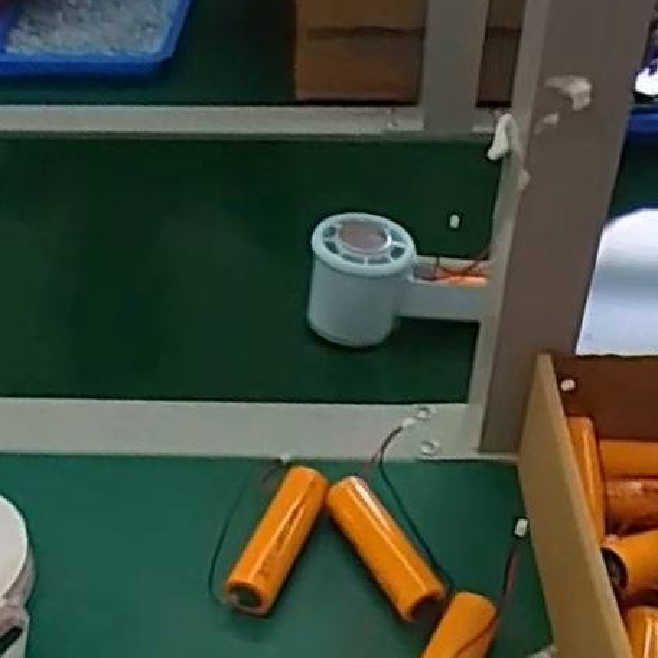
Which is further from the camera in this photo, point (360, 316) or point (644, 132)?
point (644, 132)

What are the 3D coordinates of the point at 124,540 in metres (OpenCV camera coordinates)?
(-0.096, 0.100, 0.462)

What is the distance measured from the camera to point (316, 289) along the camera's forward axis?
0.56 meters

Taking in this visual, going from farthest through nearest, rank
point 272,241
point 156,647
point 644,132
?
1. point 272,241
2. point 644,132
3. point 156,647

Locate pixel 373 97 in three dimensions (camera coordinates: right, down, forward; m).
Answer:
(0.035, -0.185, 0.795)

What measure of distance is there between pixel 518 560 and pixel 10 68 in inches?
23.98

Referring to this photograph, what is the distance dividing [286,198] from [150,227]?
0.16 meters

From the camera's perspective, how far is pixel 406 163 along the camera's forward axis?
3.159ft

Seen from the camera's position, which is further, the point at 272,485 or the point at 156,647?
the point at 272,485

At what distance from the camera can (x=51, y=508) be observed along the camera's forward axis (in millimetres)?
470

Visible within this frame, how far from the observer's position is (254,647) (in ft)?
1.40

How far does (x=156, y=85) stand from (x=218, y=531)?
0.47 m

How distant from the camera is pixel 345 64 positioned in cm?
77.9

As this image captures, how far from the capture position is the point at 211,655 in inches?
16.55

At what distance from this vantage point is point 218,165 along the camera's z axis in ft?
3.39

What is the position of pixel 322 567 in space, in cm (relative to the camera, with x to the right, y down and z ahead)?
(-0.3, 10.8, 45.1)

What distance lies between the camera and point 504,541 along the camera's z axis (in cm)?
47.0

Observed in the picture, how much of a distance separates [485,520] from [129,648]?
6.95 inches

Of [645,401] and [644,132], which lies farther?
[644,132]

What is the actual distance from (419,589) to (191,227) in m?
0.70

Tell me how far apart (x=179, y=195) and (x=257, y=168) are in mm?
94

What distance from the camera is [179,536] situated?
464 millimetres

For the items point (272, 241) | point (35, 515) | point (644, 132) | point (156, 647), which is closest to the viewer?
point (156, 647)
